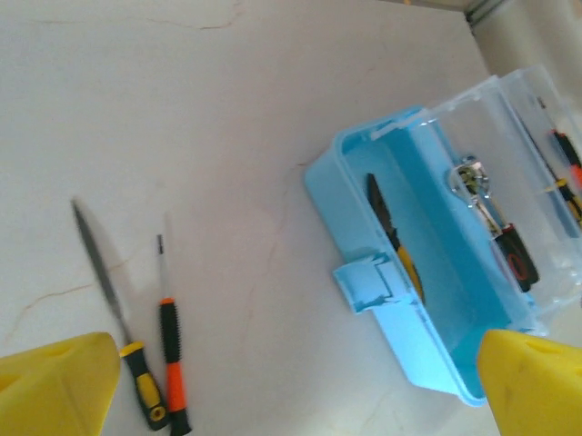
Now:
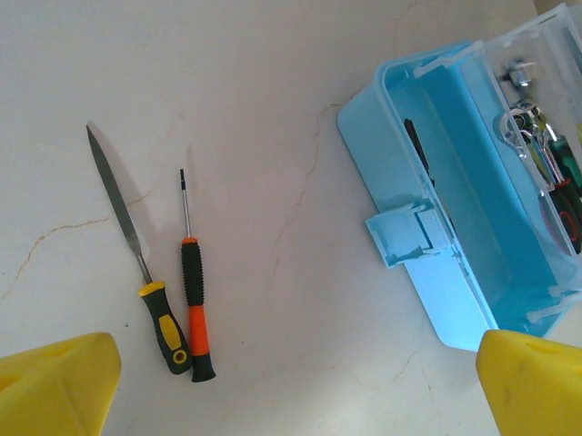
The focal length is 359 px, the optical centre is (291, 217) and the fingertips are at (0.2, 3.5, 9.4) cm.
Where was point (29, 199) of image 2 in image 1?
[17, 271]
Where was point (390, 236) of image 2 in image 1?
[356, 285]
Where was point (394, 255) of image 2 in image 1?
[361, 302]
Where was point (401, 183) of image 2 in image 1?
[361, 237]
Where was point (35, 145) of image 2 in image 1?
[23, 221]
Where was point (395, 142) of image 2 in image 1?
[353, 201]
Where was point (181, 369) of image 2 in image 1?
[159, 425]
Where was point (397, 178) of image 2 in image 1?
[358, 233]
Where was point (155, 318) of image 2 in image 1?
[134, 378]
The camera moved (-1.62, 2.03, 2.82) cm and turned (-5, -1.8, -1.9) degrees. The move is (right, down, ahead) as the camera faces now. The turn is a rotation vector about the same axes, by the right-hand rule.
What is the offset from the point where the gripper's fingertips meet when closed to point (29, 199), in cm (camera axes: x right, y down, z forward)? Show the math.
Match in image 1: (17, 271)
Lens distortion: small
With the camera's turn undone = (17, 271) rotated by (5, 1.8, 1.9) degrees = (35, 230)
Disparity in y = 230 - 199 = 31 px
Pixels from centre = 230 - 217 = 13 px
Depth = (focal length × move down - pixels from centre × move ahead) / disparity = (359 × 2.03 - 13 × 2.82) / 31 = (728.77 - 36.66) / 31 = 692.11 / 31 = 22.3 cm
Right of the camera ≈ -16.5 cm
Down from the camera ≈ -1.1 cm
From the fingertips = (right, down, depth) - fingertips = (-16.5, -1.1, 22.3) - (0.2, 3.5, 9.4) = (-16.7, -4.6, 12.9) cm
Would closing now pinch that exact spot? no
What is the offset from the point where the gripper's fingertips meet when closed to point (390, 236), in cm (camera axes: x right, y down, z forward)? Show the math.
Match in image 1: (356, 285)
Lens distortion: small
With the camera's turn undone = (356, 285) rotated by (5, 1.8, 1.9) degrees = (365, 256)
Disparity in x = 365 - 390 = -25 px
Pixels from centre = 365 - 291 = 74 px
Depth = (focal length × move right - pixels from centre × move ahead) / disparity = (359 × (-1.62) - 74 × 2.82) / (-25) = (-581.58 - 208.68) / (-25) = -790.26 / (-25) = 31.6 cm
Right of the camera = (x - centre x) × depth / focal length = (390 - 291) × 31.6 / 359 = 8.7 cm
Down from the camera = (y - centre y) × depth / focal length = (236 - 217) × 31.6 / 359 = 1.7 cm
From the fingertips = (right, down, depth) - fingertips = (8.7, 1.7, 31.6) - (0.2, 3.5, 9.4) = (8.5, -1.8, 22.2) cm
Would closing now pinch that exact spot? no
